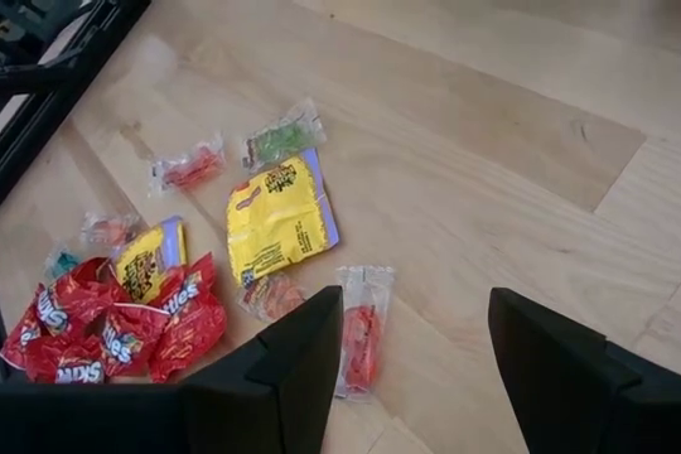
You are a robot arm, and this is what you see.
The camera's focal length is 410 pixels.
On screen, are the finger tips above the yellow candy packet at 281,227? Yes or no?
No.

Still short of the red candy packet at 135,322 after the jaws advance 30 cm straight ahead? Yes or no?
No.

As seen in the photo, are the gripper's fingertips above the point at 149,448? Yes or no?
Yes.

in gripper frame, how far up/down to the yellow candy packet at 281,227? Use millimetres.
You'd move 37 mm down.

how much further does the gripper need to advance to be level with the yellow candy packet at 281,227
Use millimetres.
Roughly 155 mm ahead of the tips.

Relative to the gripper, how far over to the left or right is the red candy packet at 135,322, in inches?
Should be 7.1 in to the left.

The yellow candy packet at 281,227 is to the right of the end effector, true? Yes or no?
No.

